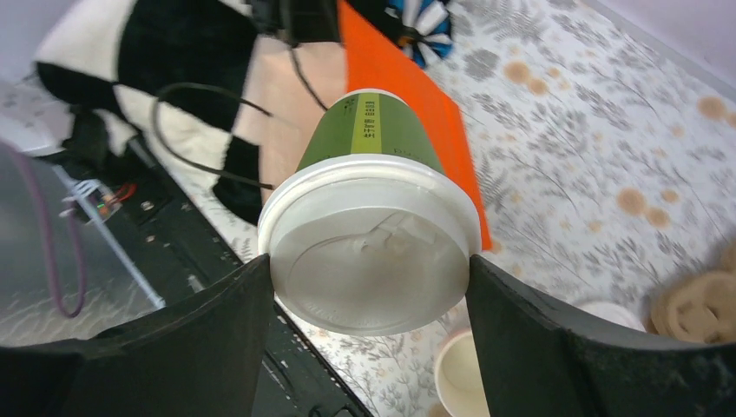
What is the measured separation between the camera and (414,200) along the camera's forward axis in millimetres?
126

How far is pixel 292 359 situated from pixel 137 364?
0.50m

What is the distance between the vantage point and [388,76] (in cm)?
38.9

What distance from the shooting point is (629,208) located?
1.759ft

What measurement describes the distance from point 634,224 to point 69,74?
2.589 ft

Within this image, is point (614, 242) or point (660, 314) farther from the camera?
point (614, 242)

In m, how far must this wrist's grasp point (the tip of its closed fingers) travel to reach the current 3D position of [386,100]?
0.09

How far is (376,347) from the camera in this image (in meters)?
0.52

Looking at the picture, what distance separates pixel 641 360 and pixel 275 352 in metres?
0.54

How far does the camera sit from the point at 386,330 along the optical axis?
15.2cm

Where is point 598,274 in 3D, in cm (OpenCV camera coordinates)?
(31.5, 8.5, 51.7)

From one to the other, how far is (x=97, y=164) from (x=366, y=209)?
0.55 metres

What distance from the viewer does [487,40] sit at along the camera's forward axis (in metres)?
0.63

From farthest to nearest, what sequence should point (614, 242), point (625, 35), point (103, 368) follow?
point (625, 35) → point (614, 242) → point (103, 368)

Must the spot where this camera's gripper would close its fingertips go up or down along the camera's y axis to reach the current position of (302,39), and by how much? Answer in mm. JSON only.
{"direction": "up", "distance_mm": 172}

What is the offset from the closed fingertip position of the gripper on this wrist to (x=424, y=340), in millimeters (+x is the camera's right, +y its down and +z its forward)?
(74, 156, 365)

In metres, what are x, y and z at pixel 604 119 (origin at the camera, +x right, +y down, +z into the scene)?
(0.359, -0.144, 0.574)

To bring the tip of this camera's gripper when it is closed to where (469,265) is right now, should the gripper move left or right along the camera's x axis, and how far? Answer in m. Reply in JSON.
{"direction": "right", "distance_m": 0.036}

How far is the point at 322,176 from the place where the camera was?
0.13 meters

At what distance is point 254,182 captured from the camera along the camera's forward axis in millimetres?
531

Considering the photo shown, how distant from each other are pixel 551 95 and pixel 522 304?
0.60 metres

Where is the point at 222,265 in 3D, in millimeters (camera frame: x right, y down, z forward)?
(-225, 79, 565)

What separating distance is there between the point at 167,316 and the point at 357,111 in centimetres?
12.5

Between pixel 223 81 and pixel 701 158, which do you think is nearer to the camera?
pixel 223 81

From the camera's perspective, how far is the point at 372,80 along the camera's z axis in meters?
0.37

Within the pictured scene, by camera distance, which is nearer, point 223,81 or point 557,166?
point 223,81

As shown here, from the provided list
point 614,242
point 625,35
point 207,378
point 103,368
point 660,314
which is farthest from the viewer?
point 625,35
